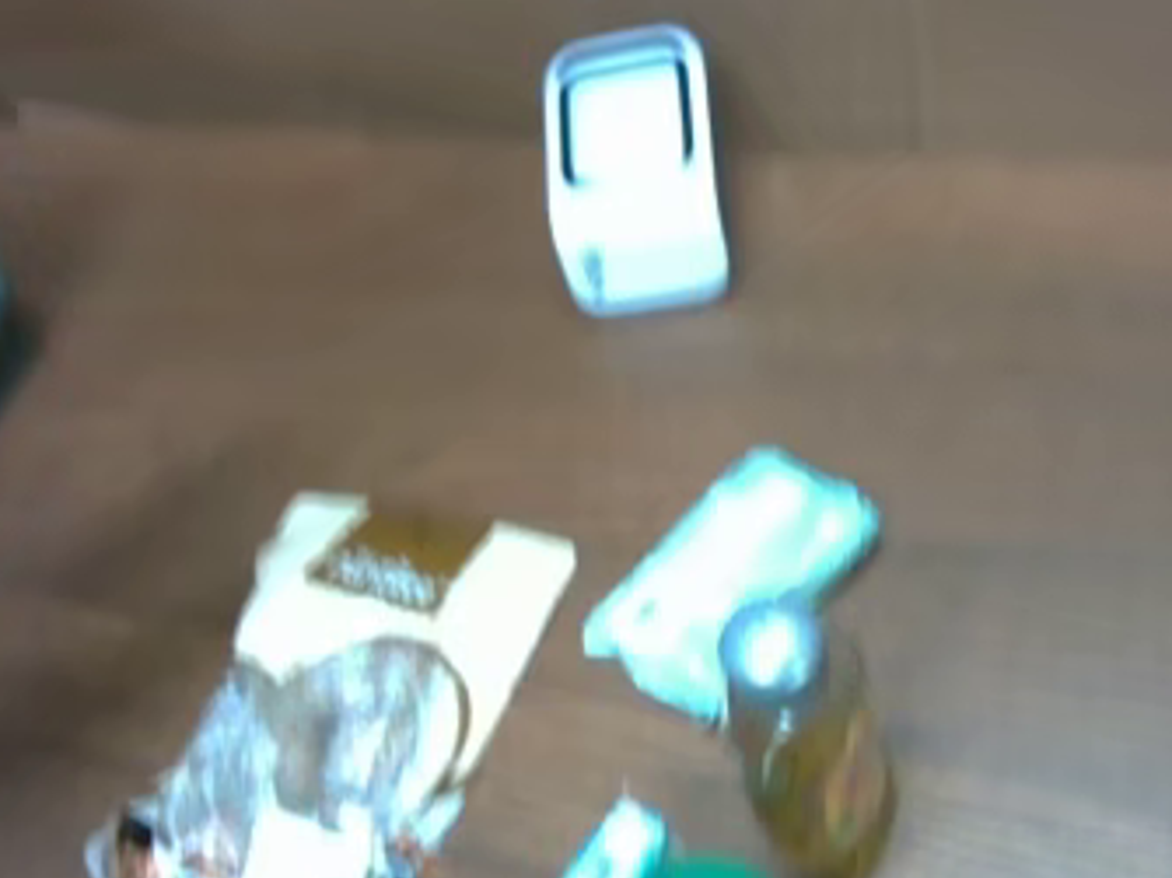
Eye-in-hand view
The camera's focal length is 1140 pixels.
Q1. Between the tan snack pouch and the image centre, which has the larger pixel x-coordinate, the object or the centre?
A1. The centre

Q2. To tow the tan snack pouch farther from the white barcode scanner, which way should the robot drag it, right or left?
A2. Left

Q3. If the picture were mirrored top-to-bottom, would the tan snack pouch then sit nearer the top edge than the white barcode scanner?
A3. Yes

